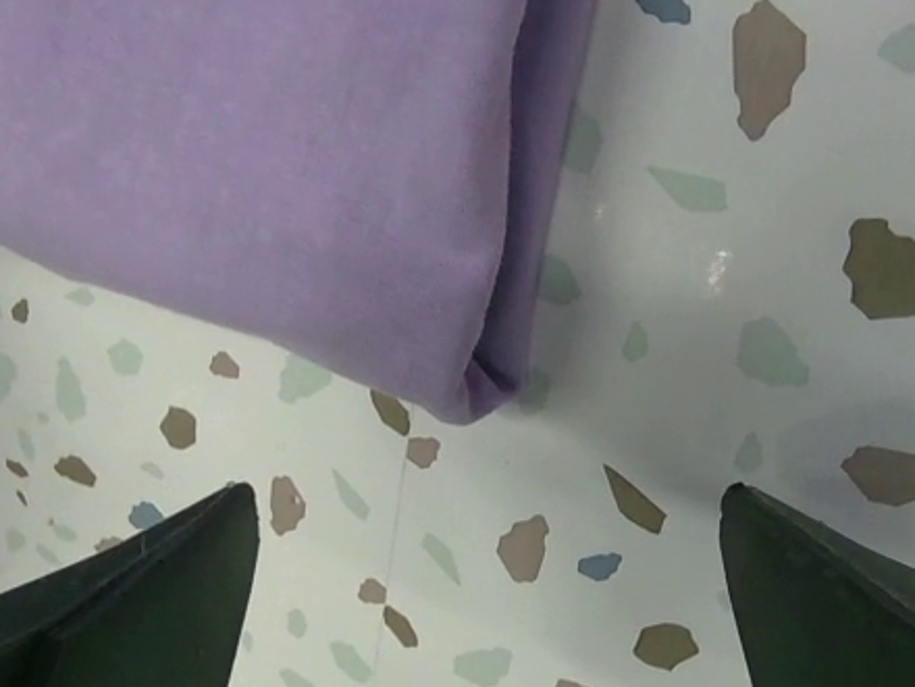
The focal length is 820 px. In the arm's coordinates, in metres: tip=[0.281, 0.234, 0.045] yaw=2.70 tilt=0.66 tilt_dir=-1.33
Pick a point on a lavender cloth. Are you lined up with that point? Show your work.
Lavender cloth: pixel (273, 115)
Where the gripper would land if lowered straight down: (559, 436)
Offset right in the image ≈ -0.049 m
Offset up in the image ≈ 0.065 m
Image right, in the arm's axes = (cos(yaw), sin(yaw)) = (cos(2.70), sin(2.70)) = (-0.904, 0.427)
Image up, in the arm's axes = (-sin(yaw), cos(yaw)) = (-0.427, -0.904)
Move = offset right × image right + offset up × image up = -0.049 × (-0.904, 0.427) + 0.065 × (-0.427, -0.904) = (0.017, -0.080) m
Target = tip + move = (0.281, 0.234) + (0.017, -0.080) = (0.298, 0.154) m
Length of the move = √(0.017² + (-0.080)²) = 0.082 m
Lined up (within 0.02 m)? 0.082 ≥ 0.02, so no
